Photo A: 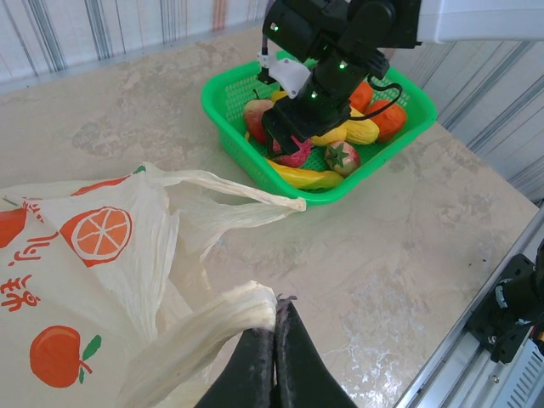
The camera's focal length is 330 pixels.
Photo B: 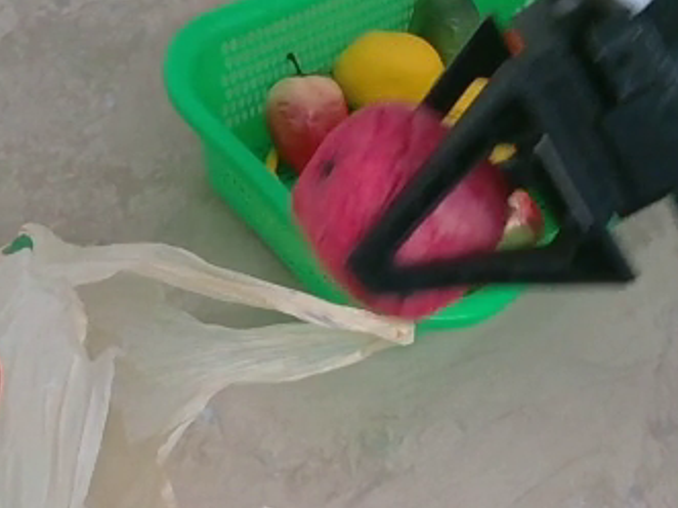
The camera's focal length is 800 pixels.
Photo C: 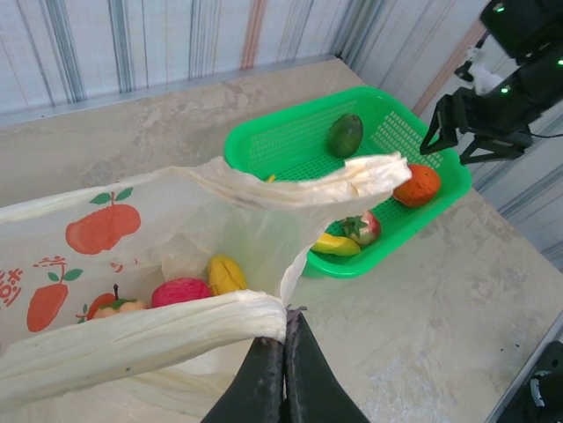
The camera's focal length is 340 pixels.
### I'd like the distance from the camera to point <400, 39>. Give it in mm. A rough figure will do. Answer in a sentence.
I'd estimate 781mm.

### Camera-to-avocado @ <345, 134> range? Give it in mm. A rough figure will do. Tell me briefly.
Approximately 598mm.

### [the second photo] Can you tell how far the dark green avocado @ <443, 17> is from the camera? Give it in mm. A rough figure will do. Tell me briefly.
Depth: 628mm.

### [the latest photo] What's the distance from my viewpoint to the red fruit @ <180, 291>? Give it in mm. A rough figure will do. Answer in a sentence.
The red fruit @ <180, 291> sits about 374mm away.

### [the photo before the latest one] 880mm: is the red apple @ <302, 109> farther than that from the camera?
no

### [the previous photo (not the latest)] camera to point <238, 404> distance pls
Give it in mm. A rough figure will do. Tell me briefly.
Close to 471mm.

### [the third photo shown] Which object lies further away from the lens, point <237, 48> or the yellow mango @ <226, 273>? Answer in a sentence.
Point <237, 48> is the farther one.

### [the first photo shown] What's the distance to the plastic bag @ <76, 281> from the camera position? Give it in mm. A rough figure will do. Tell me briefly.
Depth: 235mm.

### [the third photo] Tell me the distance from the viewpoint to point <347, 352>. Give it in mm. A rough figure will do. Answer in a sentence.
It's roughly 447mm from the lens.

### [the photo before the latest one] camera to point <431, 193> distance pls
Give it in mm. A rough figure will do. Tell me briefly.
About 228mm.

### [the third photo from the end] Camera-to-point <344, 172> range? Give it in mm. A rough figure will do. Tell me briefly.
Estimated at 539mm.

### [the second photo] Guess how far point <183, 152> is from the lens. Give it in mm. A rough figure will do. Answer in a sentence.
The camera is 577mm from point <183, 152>.

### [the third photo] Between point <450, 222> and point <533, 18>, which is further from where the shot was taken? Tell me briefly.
point <450, 222>

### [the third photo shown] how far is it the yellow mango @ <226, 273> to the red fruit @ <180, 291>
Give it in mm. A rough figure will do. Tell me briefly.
Approximately 65mm.

